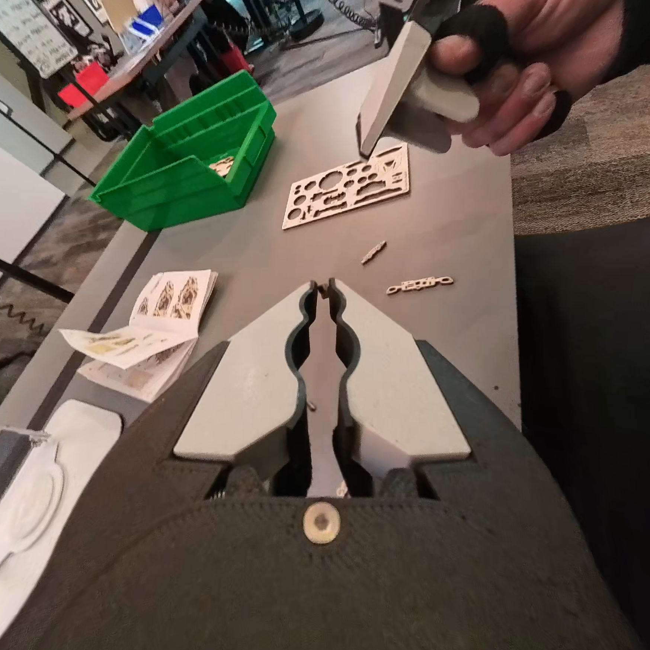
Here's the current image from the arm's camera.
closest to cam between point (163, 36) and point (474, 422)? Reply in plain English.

It looks like point (474, 422) is nearer.

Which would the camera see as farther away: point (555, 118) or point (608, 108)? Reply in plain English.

The more distant is point (608, 108).

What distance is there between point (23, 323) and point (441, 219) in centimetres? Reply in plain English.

The distance is about 337.5cm.

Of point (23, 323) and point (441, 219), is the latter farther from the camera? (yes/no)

no

